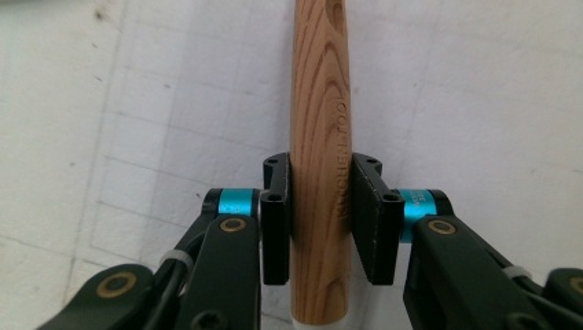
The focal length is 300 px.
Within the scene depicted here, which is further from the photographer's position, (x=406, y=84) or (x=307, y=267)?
(x=406, y=84)

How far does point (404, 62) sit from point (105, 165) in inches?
5.06

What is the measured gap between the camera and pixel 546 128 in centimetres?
10.7

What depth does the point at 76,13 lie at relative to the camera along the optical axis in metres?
0.13

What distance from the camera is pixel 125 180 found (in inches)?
4.91

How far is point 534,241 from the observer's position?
108 mm

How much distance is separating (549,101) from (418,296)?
91mm

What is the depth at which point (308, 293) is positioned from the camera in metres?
0.08

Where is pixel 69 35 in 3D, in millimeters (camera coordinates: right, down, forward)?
(-95, -56, 127)

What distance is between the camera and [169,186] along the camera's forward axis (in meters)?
0.12

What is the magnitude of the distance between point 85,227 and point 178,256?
0.09 metres

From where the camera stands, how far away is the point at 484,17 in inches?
4.29

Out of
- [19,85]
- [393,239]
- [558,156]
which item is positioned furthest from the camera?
[19,85]

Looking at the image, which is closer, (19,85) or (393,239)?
(393,239)

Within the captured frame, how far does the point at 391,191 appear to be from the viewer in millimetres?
74

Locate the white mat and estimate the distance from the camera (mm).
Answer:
[481,103], 110 mm

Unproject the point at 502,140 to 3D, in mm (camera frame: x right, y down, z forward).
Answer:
(78, -9, 109)

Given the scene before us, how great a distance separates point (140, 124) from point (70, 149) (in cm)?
3.4
